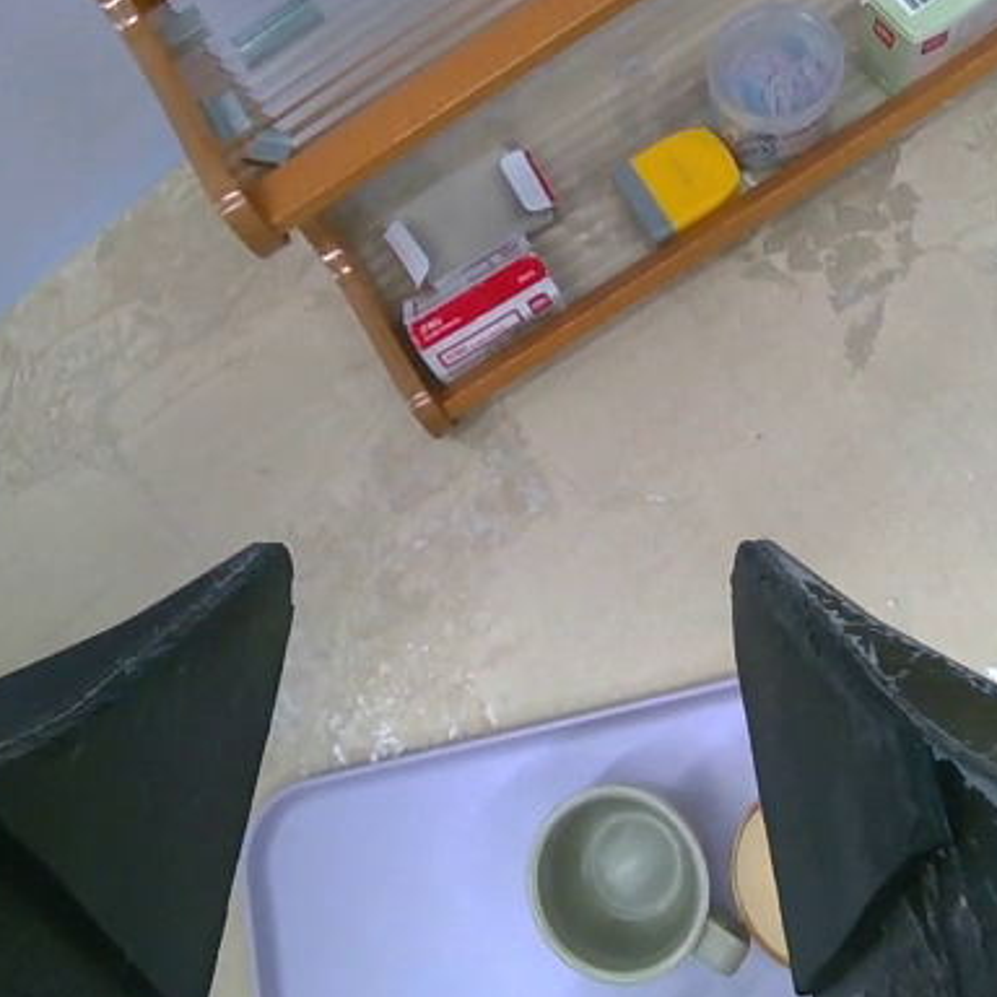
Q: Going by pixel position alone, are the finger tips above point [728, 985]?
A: yes
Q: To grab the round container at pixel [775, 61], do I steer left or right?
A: right
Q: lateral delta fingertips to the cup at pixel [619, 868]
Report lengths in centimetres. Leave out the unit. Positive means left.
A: -3.0
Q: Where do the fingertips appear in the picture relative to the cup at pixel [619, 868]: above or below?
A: above
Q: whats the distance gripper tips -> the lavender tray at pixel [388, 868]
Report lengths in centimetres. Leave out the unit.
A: 34.3
